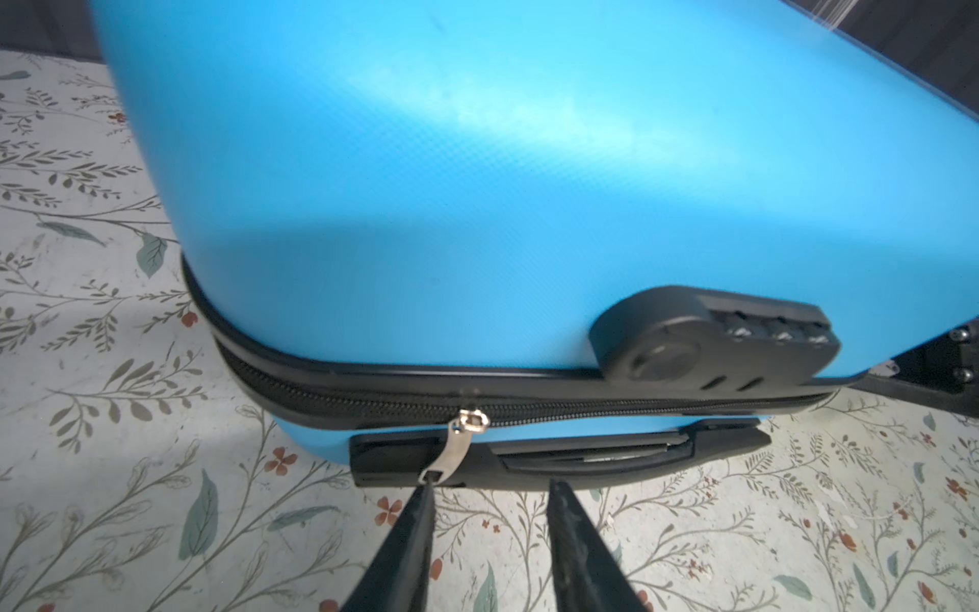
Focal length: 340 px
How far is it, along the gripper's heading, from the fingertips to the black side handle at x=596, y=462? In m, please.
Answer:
It's 0.047 meters.
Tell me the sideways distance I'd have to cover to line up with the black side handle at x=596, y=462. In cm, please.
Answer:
4.9 centimeters right, more or less.
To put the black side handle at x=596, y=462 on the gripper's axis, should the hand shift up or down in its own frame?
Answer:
It's down in the gripper's frame.
